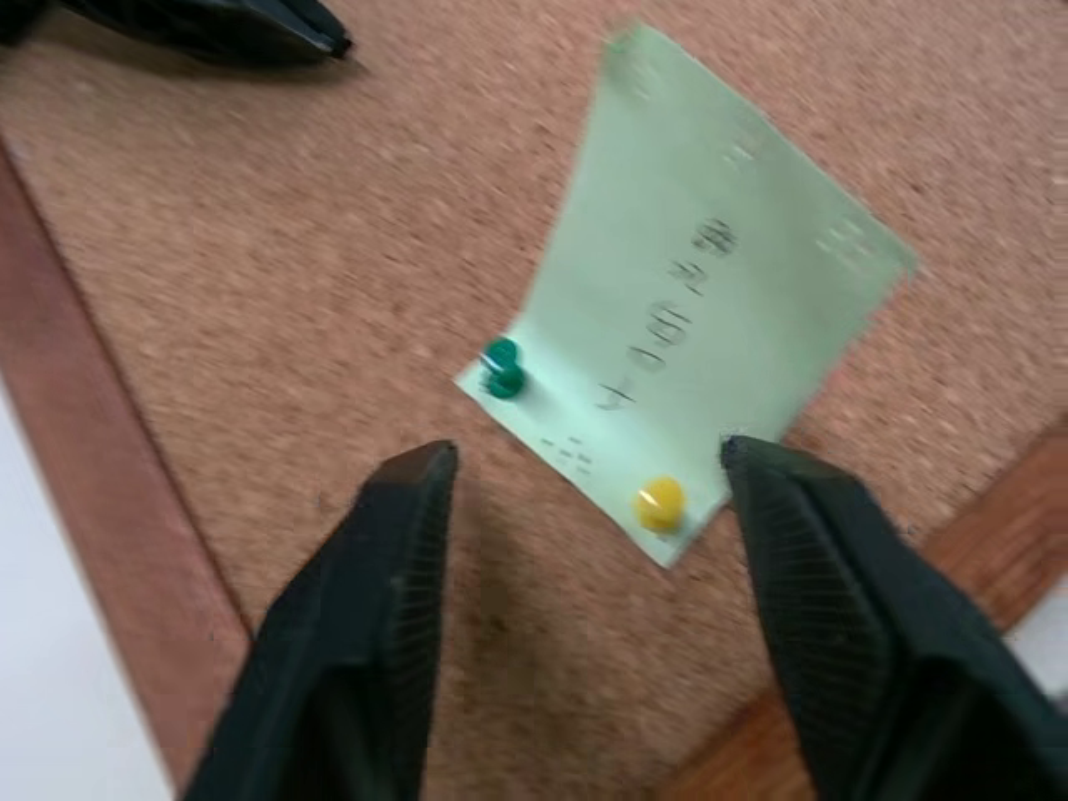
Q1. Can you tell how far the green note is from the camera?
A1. 10.1cm

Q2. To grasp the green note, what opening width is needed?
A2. 6.4cm

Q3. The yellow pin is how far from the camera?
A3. 10.7cm

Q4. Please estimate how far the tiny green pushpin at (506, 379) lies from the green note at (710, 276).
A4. 4.0cm

